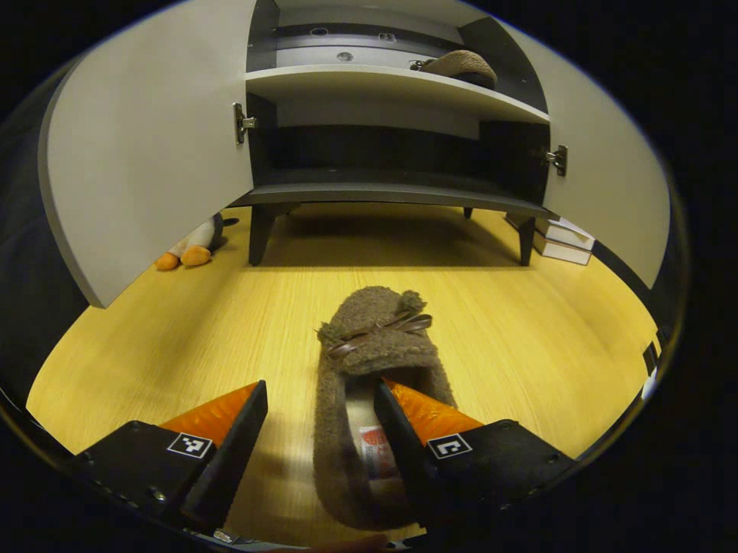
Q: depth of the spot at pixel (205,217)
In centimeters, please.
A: 17.7
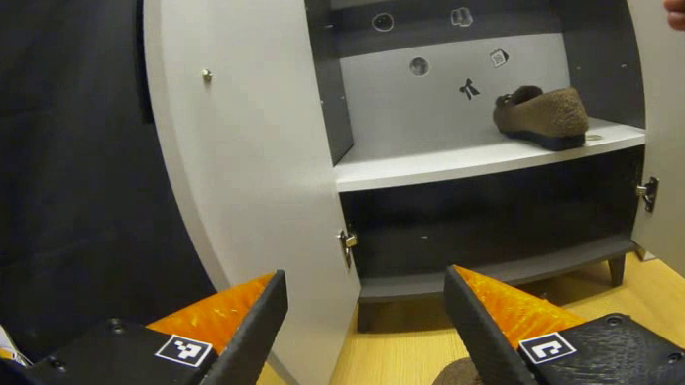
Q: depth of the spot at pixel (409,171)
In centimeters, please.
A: 38.6
